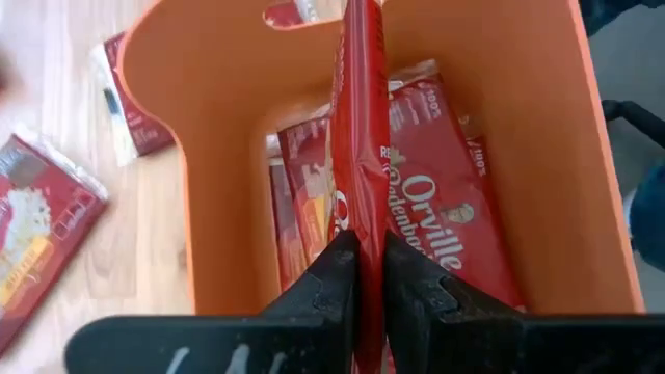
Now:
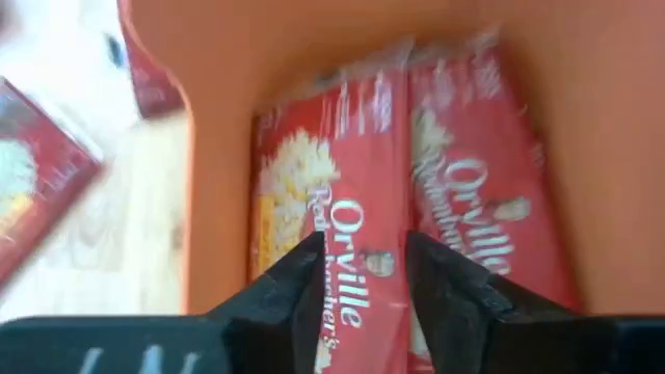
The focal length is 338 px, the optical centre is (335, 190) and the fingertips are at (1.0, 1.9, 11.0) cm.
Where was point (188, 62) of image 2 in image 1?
[175, 111]
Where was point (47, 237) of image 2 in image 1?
[64, 273]
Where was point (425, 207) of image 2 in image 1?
[391, 216]
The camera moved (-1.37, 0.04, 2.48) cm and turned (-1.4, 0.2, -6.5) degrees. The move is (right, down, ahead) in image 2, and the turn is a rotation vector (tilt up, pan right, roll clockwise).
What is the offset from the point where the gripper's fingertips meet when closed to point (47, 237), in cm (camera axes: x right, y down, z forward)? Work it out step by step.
Same point in image 1: (64, 273)
Lens distortion: small
Without the rotation = (64, 273) rotated by (1.4, -0.2, 6.5) degrees = (56, 233)
Disparity in x = 56 - 47 = 9 px, too small to triangulate
Depth: about 24.6 cm
Right of the camera: about -21.3 cm
Down from the camera: about 3.5 cm
From the fingertips = (right, down, depth) - fingertips = (-21.3, 3.5, 24.6) - (1.0, 1.9, 11.0) = (-22.3, 1.6, 13.6) cm
Would the fingertips close on that exact spot? no
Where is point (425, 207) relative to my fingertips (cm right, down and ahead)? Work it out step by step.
Same point in image 1: (391, 216)
Lens distortion: small
Without the rotation = (391, 216) rotated by (1.4, -0.2, 6.5) degrees = (387, 214)
Disparity in x = 387 - 425 = -38 px
Pixels from centre = 387 - 335 = 52 px
Depth = (focal length * move right - pixels from centre * move ahead) / disparity = (338 * (-1.37) - 52 * 2.48) / (-38) = (-463.06 - 128.96) / (-38) = -592.02 / (-38) = 15.6 cm
Right of the camera = (x - centre x) * depth / focal length = (425 - 335) * 15.6 / 338 = 4.2 cm
Down from the camera = (y - centre y) * depth / focal length = (207 - 190) * 15.6 / 338 = 0.8 cm
From the fingertips = (right, down, depth) - fingertips = (4.2, 0.8, 15.6) - (1.0, 1.9, 11.0) = (3.2, -1.1, 4.6) cm
Would the fingertips close on that exact spot? no
